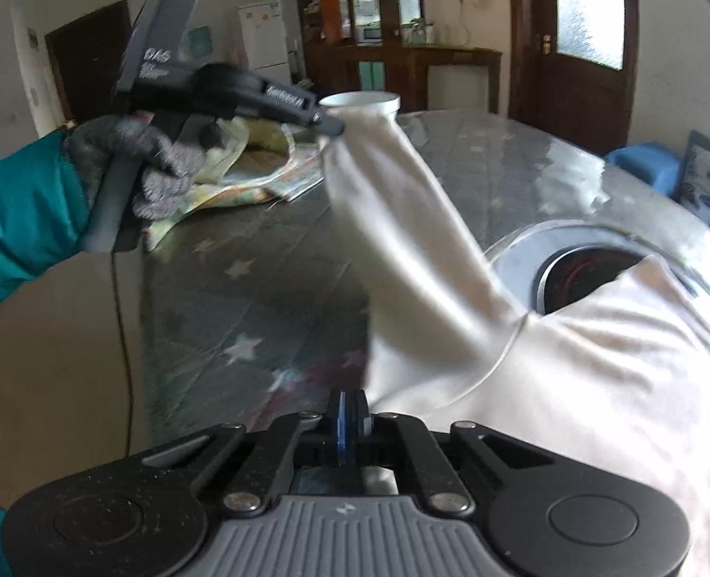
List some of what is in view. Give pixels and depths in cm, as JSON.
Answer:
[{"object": "cream shirt", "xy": [421, 250], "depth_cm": 23.2}, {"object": "round hob", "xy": [578, 274], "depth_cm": 26.9}]

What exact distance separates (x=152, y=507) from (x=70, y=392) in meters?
0.263

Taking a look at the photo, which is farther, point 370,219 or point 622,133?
point 622,133

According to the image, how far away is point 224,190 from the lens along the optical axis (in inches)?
14.71

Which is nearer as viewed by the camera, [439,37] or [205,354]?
[205,354]

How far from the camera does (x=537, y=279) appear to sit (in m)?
0.264

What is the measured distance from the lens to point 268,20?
308.0cm

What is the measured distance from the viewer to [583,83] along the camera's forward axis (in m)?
1.583

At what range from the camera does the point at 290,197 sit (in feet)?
1.281

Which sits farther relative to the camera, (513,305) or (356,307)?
(356,307)

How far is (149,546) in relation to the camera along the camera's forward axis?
0.036 m

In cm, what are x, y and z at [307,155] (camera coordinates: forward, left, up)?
(49.0, 6.9, 19.6)

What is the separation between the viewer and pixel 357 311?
0.818 feet

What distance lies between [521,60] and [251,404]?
2.551 m

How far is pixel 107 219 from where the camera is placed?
7.80 inches

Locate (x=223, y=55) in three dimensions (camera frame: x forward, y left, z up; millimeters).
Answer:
(3461, 1591, 2926)

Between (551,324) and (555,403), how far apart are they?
0.195 ft

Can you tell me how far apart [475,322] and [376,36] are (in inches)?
185.56
